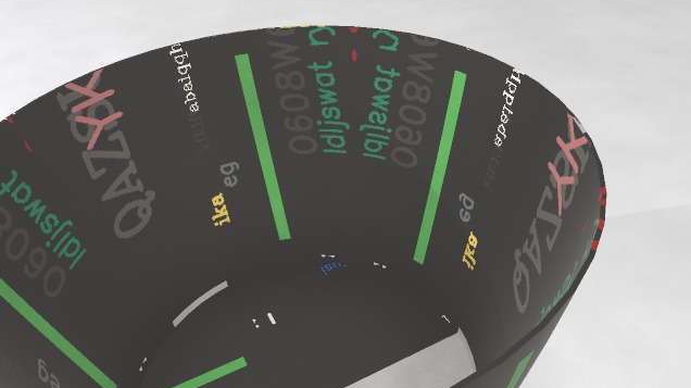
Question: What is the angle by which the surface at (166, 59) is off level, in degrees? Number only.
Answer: 83

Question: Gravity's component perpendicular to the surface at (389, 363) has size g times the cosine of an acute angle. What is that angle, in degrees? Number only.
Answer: 0

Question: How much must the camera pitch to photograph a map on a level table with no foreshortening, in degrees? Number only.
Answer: 53

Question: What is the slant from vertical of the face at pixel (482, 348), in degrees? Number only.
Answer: 11

